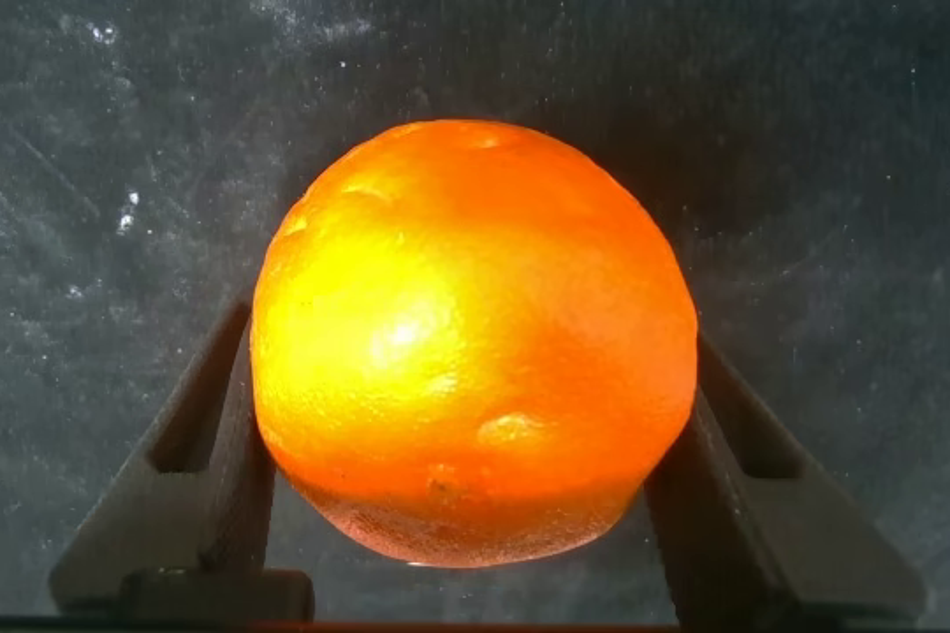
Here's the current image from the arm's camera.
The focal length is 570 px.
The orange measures 62 millimetres across.
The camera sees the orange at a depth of 66 millimetres.
